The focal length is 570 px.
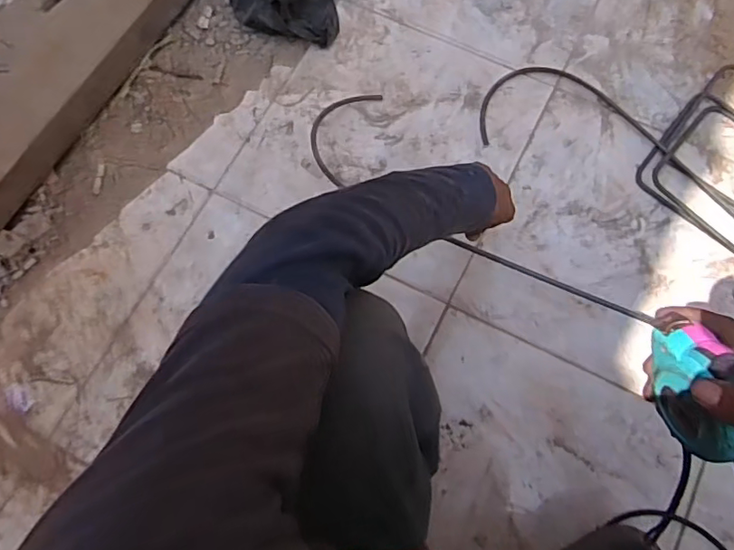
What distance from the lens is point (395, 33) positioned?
3.075 ft

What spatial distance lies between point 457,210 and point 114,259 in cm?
60.1

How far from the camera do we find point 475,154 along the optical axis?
2.831 feet

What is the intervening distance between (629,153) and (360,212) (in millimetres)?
602

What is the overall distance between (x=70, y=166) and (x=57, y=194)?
0.05 metres

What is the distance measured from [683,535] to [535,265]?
1.294 ft

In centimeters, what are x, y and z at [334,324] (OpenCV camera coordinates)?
(-1.7, 2.9, 35.0)

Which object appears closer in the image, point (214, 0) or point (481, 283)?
point (481, 283)

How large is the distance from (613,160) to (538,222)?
0.519 ft

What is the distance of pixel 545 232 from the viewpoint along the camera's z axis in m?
0.82

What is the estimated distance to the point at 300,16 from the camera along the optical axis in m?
0.94

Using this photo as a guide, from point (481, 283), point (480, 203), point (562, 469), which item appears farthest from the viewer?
point (481, 283)

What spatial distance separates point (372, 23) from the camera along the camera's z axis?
37.36 inches

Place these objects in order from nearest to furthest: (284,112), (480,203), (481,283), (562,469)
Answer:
(480,203) → (562,469) → (481,283) → (284,112)

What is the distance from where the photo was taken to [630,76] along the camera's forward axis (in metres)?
0.87

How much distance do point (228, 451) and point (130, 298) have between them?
0.70 metres

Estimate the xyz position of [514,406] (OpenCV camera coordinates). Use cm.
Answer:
(20.4, 17.9, 76.9)

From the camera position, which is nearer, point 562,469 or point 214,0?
point 562,469

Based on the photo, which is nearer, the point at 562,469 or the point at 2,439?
the point at 562,469

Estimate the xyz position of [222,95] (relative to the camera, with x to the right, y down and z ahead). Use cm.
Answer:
(-23.1, -29.7, 96.6)

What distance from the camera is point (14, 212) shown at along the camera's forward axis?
0.93 meters

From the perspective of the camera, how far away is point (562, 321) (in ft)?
2.57

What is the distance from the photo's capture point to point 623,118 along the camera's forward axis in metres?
0.84
